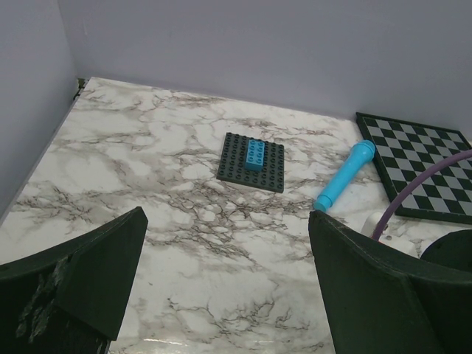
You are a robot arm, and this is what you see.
In which lateral direction, left or right, does the blue brick at 254,158 sit relative to the gripper? Reply in plain English.
For alignment with the blue brick at 254,158, the direction of travel is right.
fingertips to the dark studded plate at 231,171, forward component along the gripper's pointing direction only in centimetres? Reply in plain English.
Ignoring sideways offset, the dark studded plate at 231,171 is ahead of the fingertips along the approach axis by 28.1cm.
Ignoring left-right and up-down, how far ahead of the fingers along the approach axis is the blue brick at 254,158 in centimetres? Reply in plain English.
The axial distance from the jaws to the blue brick at 254,158 is 30.3cm.
